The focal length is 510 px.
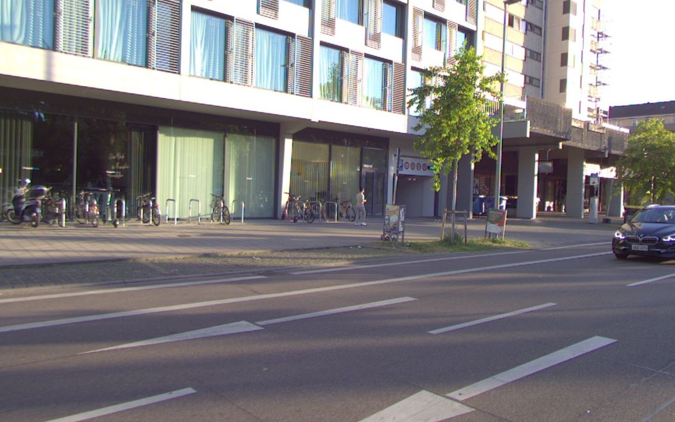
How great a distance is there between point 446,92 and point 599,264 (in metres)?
6.97

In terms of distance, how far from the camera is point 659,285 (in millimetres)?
9729

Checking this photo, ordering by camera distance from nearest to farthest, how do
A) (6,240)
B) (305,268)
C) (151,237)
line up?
1. (305,268)
2. (6,240)
3. (151,237)

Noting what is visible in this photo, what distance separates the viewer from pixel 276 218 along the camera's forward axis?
73.1 feet

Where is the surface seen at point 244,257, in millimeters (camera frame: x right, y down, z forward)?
(-2234, 1070, 12221)

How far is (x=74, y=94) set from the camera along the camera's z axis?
56.5 ft

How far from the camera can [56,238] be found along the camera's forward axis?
12.9 meters

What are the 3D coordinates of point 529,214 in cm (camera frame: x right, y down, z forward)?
(1286, 18, 3432)

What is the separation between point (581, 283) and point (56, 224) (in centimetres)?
1482

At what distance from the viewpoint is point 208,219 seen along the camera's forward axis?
20.3 metres

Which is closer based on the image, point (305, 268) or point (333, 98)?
point (305, 268)

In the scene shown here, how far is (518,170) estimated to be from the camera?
4270cm

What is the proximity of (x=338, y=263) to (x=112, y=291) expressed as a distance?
18.2 feet

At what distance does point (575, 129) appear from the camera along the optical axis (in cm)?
3376

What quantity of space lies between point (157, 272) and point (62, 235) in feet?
16.9

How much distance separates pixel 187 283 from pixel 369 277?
349 cm

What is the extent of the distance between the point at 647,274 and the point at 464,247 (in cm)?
584

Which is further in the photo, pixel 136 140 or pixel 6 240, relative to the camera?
pixel 136 140

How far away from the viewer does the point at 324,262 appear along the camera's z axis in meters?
12.2

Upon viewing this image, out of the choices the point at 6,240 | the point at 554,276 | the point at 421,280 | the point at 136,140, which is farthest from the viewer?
the point at 136,140

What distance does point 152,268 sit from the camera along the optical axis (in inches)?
406

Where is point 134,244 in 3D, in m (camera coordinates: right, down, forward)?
(-5.09, 0.81, 12.75)
